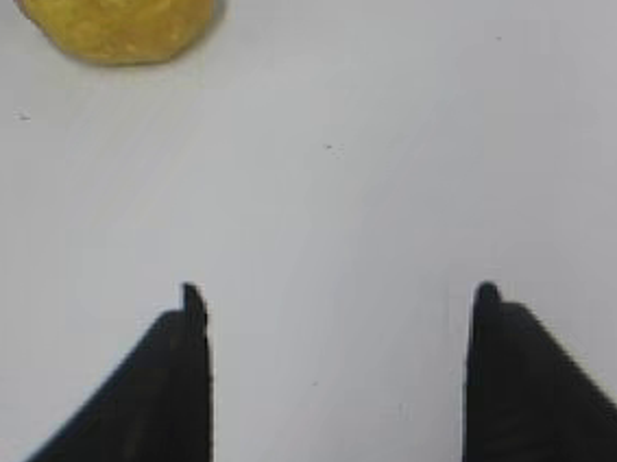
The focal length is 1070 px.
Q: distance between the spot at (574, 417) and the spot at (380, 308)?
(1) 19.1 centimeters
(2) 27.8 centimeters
(2)

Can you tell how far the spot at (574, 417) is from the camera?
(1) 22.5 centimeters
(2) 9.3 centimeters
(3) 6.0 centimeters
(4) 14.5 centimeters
(2)

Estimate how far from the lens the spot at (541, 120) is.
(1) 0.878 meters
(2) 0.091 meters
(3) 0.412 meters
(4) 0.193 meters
(3)

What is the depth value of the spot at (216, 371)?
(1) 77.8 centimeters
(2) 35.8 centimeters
(2)

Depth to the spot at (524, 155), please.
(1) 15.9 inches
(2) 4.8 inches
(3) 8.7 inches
(1)

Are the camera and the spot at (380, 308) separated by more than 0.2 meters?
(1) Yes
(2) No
(1)

